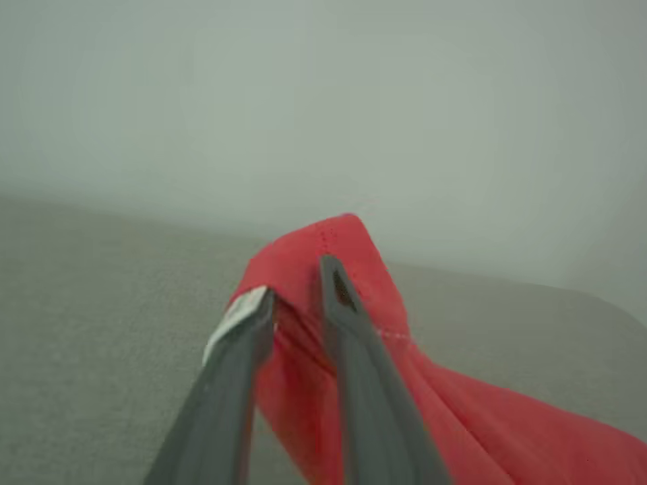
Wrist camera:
**Question:** Depth estimate for pixel (201, 223), please. Reply in plain English.
**Answer:** The z-distance from the camera to pixel (201, 223) is 50.0 cm.

**Question:** Depth estimate for pixel (612, 247), please. Reply in plain English.
**Answer:** The z-distance from the camera to pixel (612, 247) is 65.0 cm.

**Question:** Depth estimate for pixel (58, 176), please. Reply in plain English.
**Answer:** The z-distance from the camera to pixel (58, 176) is 42.7 cm.

**Question:** Depth estimate for pixel (100, 353), please. Reply in plain English.
**Answer:** The z-distance from the camera to pixel (100, 353) is 19.6 cm.

**Question:** Depth estimate for pixel (30, 300), please. Reply in plain English.
**Answer:** The z-distance from the camera to pixel (30, 300) is 20.9 cm.

**Question:** Depth estimate for pixel (83, 425), please. Reply in plain English.
**Answer:** The z-distance from the camera to pixel (83, 425) is 16.1 cm.

